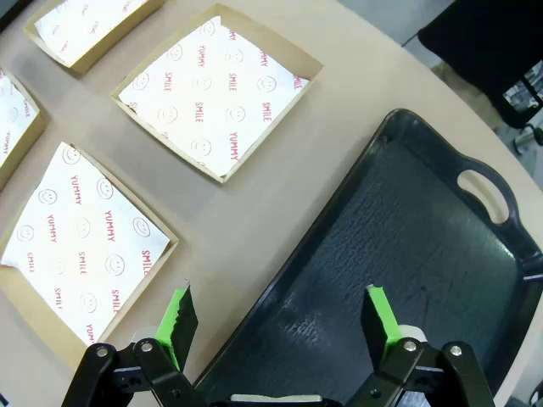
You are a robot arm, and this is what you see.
[request] Is the surface at x=254, y=190 nearer than 600 millimetres to the camera or not?
[reply] yes
[request] the surface at x=85, y=342 or the surface at x=124, y=36 nearer to camera
[reply] the surface at x=85, y=342
[request] Can you estimate how far the surface at x=209, y=94 is from the surface at x=383, y=252?
[reply] 216 millimetres
[request] Pick the nearer of the surface at x=293, y=97 and the surface at x=193, y=348.
[reply] the surface at x=193, y=348
[request] Between the surface at x=124, y=36 and the surface at x=254, y=190, how far is it?
[reply] 225 millimetres
